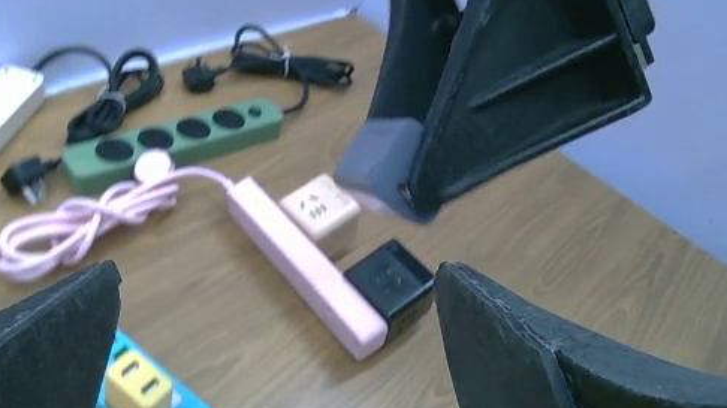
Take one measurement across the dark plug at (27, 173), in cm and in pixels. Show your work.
True size: about 3.8 cm
Edge pixels: (18, 195), (35, 157)
Size in the image = sqrt((35 - 18)^2 + (195 - 157)^2) = 42 px
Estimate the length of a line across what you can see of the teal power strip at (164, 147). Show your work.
True size: about 24.8 cm
Edge pixels: (65, 174), (283, 116)
Size in the image = sqrt((283 - 65)^2 + (174 - 116)^2) = 226 px
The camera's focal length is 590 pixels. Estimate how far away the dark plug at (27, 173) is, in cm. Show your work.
Distance from the camera = focal length * true size / size in the image = 590 * 3.8 / 42 = 53.4 cm
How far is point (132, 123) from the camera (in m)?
0.653
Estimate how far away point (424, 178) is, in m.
0.180
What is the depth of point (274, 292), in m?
0.533
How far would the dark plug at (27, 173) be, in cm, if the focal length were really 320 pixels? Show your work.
Distance from the camera = focal length * true size / size in the image = 320 * 3.8 / 42 = 29.0 cm
